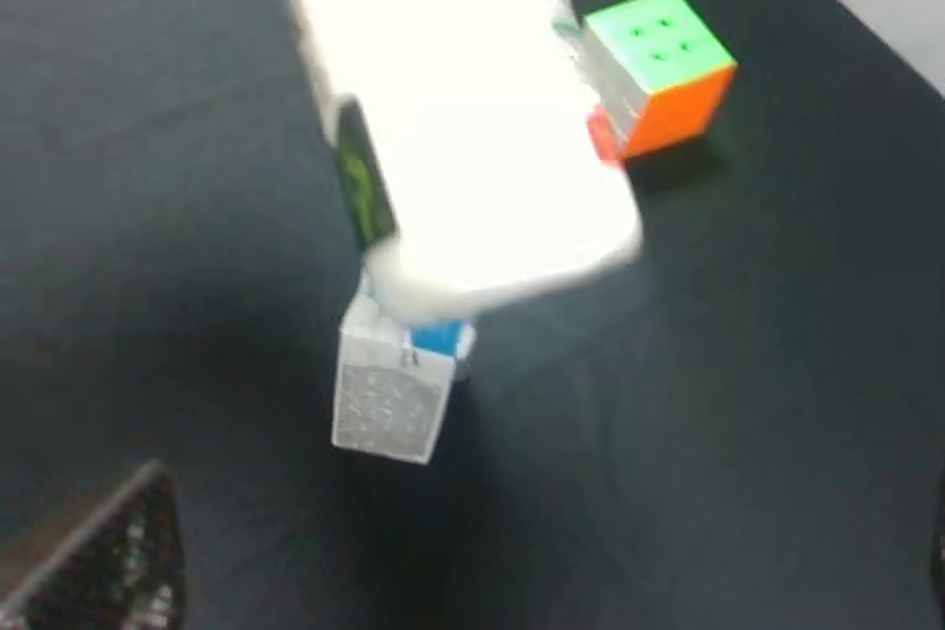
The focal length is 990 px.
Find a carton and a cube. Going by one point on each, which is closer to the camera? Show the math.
Carton: at (395, 395), depth ≈ 35.7 cm
Cube: at (660, 74), depth ≈ 47.8 cm
Depths: 35.7 < 47.8
Closer: carton
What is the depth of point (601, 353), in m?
0.454
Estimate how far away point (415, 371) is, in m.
0.337
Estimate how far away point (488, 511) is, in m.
0.408
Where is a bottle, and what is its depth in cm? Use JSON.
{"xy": [443, 93], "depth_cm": 18.0}
